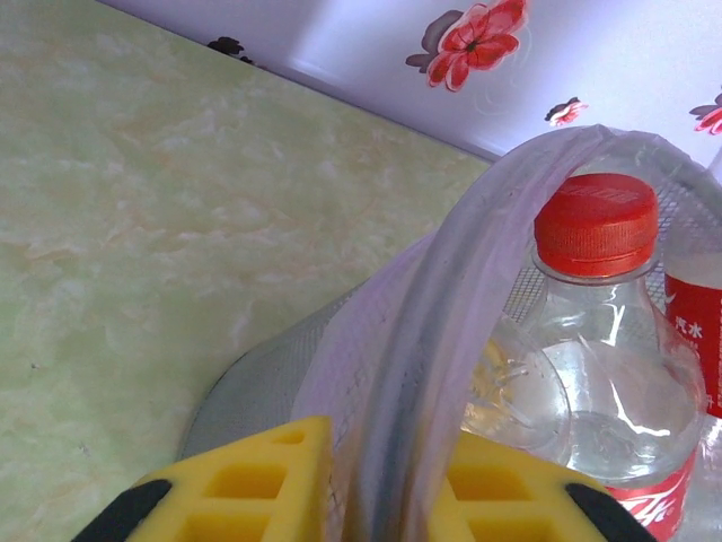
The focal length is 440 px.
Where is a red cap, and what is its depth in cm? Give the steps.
Pixel: (598, 226)
Opposite edges: (596, 174), (596, 276)
Size in the image = 276 − 174 = 102 px
True size ≈ 2.6 cm
Depth = focal length × true size ÷ size in the image = 440 × 2.6 ÷ 102 = 11.2 cm
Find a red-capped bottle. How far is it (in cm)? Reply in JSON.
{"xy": [627, 369], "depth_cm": 13.1}
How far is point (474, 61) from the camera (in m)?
0.438
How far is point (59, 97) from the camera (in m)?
0.327
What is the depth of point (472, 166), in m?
0.544
